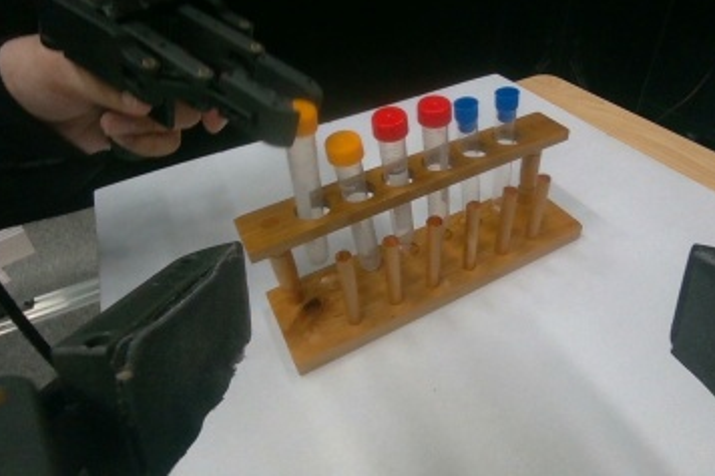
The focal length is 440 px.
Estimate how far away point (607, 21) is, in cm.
134.3
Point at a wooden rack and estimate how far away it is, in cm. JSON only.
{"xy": [464, 258], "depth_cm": 31.1}
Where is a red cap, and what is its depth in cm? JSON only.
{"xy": [390, 129], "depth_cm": 24.4}
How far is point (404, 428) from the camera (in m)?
0.248
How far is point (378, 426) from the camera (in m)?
0.249
